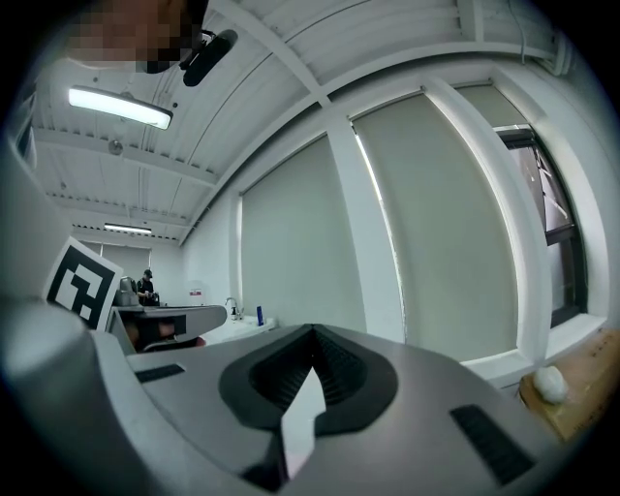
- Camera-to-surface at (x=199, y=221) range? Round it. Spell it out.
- Two hundred eighty-eight centimetres
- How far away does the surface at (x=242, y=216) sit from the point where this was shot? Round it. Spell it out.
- One hundred ninety-five centimetres
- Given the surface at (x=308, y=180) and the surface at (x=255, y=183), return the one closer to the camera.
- The surface at (x=308, y=180)
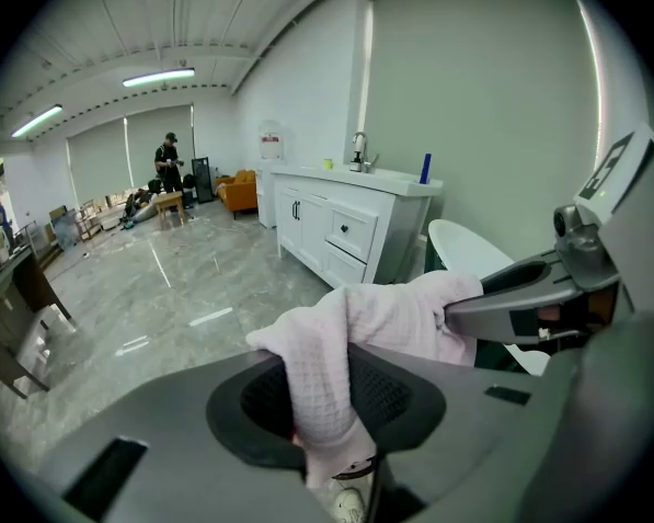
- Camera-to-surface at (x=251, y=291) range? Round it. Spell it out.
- One hundred twelve centimetres
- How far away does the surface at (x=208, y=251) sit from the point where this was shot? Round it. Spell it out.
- One hundred fifty-three centimetres
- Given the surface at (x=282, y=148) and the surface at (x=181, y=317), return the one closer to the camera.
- The surface at (x=181, y=317)
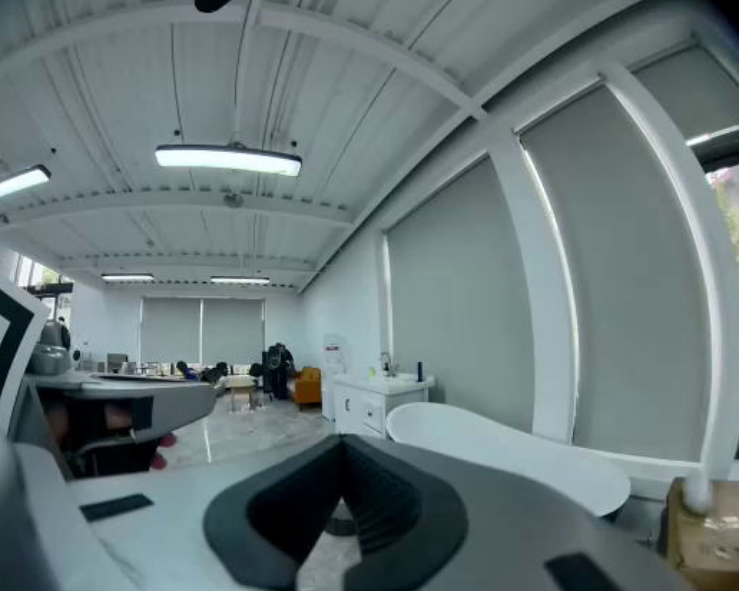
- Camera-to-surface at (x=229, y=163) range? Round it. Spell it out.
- One hundred forty centimetres
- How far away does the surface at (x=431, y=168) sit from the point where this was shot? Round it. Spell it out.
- One hundred eighty-seven centimetres
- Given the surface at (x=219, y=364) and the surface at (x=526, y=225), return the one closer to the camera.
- The surface at (x=526, y=225)
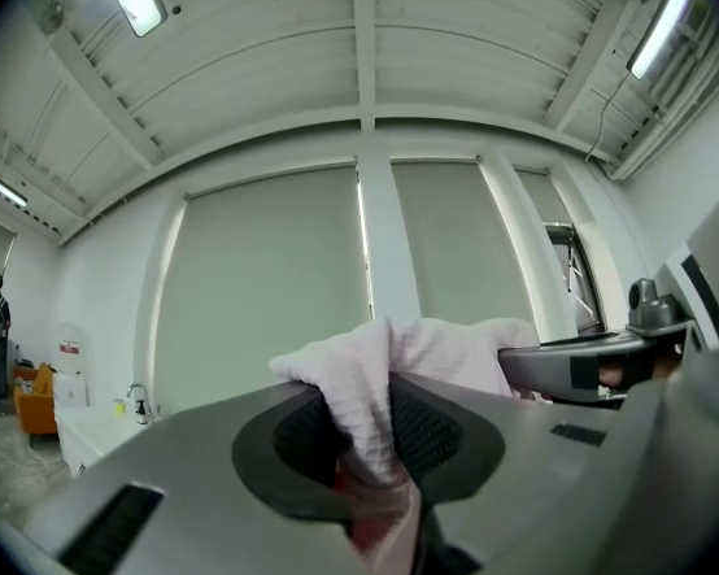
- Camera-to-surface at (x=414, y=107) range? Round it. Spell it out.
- One hundred centimetres
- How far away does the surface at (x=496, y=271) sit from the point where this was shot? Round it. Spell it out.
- One hundred six centimetres
